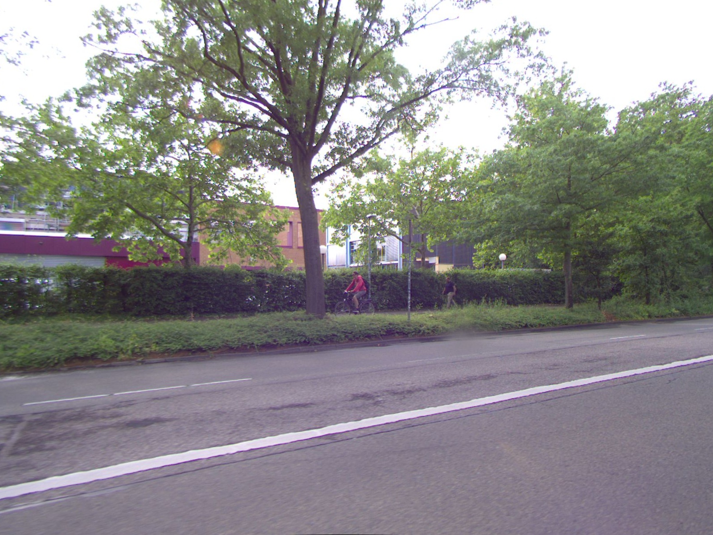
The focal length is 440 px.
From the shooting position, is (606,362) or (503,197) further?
(503,197)

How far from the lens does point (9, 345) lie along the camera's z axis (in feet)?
26.3

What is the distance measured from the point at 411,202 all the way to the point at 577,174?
11.2m

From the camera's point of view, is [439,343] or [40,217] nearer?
[439,343]

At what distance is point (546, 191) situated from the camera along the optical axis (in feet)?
57.7

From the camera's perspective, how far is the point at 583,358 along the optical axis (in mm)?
7786

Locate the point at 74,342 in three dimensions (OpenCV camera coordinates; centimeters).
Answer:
(-551, 140, 844)

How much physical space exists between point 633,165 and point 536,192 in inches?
133

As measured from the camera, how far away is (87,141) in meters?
9.62

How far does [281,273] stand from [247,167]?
5.17m

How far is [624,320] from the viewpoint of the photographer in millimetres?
16904

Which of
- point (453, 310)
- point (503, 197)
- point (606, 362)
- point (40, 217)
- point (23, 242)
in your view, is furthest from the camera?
point (40, 217)

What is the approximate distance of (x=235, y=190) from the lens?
22003 mm

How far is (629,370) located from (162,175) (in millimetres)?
16903

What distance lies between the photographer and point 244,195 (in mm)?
22007

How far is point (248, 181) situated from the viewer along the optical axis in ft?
75.3

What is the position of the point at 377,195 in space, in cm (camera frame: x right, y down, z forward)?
(119, -391, 2487)

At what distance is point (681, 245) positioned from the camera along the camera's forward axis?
23140 mm

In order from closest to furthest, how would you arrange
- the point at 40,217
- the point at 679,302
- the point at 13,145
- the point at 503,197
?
the point at 13,145, the point at 503,197, the point at 679,302, the point at 40,217

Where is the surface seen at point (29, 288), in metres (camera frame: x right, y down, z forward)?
(-12.10, 0.73, 15.94)

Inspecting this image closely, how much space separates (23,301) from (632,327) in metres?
20.4

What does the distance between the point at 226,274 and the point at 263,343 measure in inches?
363

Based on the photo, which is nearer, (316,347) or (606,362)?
(606,362)
